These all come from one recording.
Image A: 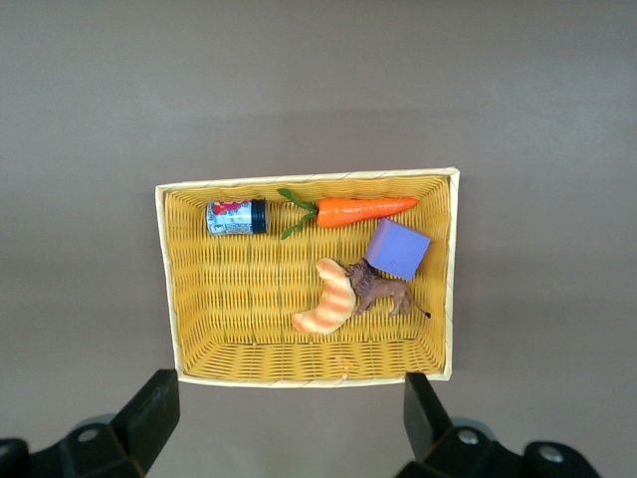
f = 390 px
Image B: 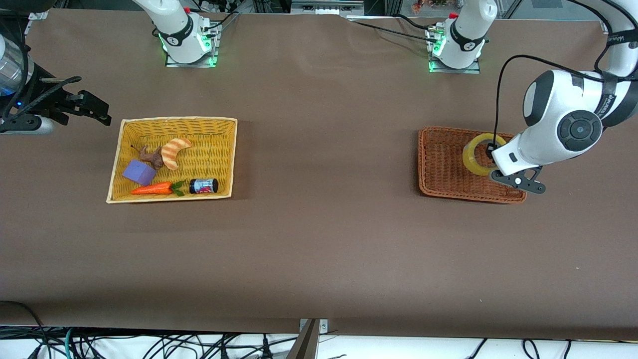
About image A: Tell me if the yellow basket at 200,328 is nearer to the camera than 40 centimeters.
No.

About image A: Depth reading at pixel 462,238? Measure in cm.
56.5

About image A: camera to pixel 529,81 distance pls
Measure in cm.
52.9

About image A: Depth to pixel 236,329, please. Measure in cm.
59.5

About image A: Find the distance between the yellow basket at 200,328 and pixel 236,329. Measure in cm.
5.3

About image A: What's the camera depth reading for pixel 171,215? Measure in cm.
51.8

